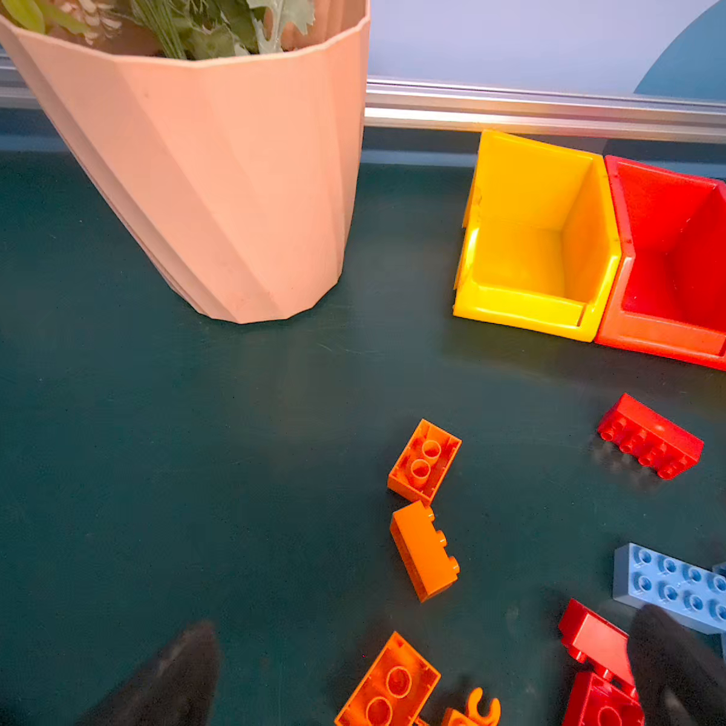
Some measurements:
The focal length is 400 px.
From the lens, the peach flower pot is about 20.6cm away.
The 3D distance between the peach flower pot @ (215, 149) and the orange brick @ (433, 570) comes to 23.9cm.
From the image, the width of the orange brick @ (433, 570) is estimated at 2.8cm.
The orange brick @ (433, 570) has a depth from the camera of 23.1cm.
